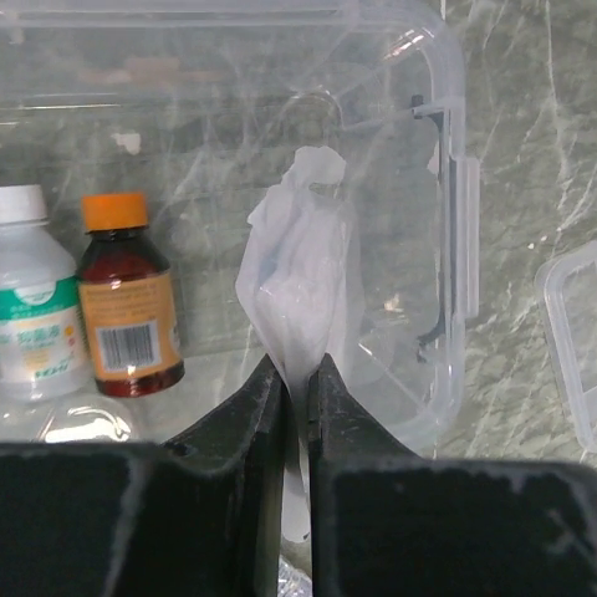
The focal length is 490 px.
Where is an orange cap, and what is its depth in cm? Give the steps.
Position in the image: (118, 210)
Edge pixels: (84, 213), (146, 209)
Size in the image = sqrt((146 - 84)^2 + (213 - 209)^2) = 62 px
True size ≈ 2.8 cm
Depth = focal length * true size / size in the image = 490 * 2.8 / 62 = 22.1 cm
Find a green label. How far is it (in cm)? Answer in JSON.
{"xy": [41, 299], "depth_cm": 22.1}
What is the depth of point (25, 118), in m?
0.240
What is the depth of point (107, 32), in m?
0.241
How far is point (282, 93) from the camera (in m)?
0.268
